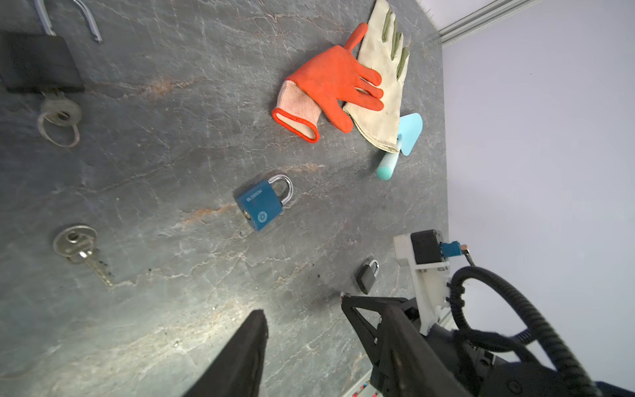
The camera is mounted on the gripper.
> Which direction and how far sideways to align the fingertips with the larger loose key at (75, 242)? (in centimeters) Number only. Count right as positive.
-15.6
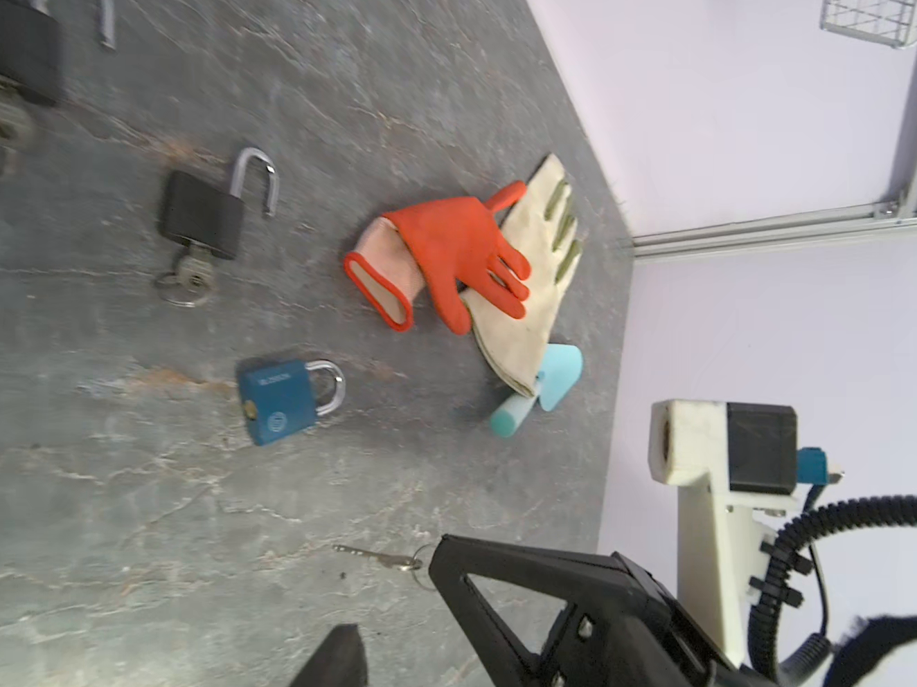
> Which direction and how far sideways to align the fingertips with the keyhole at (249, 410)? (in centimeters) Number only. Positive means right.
-11.7
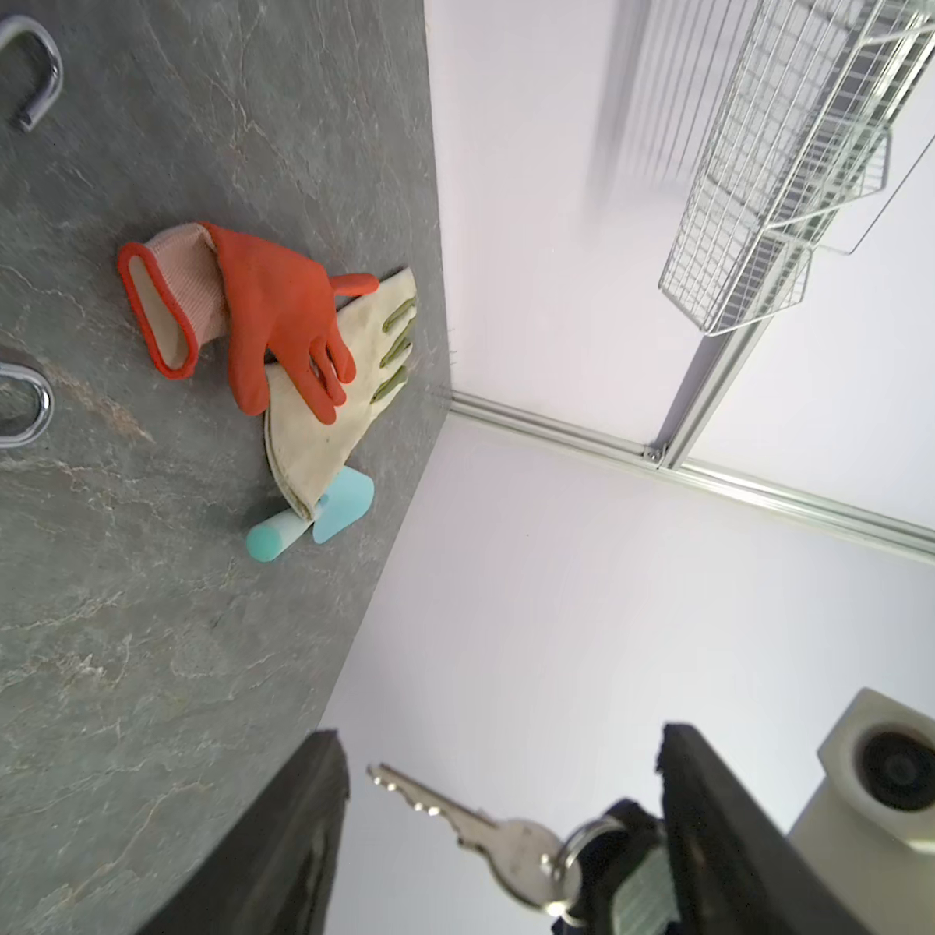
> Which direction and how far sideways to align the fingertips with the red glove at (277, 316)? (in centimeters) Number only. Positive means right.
-12.3
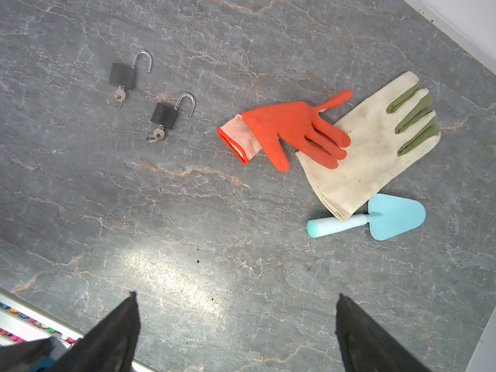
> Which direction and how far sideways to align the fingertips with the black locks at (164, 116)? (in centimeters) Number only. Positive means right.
-10.4
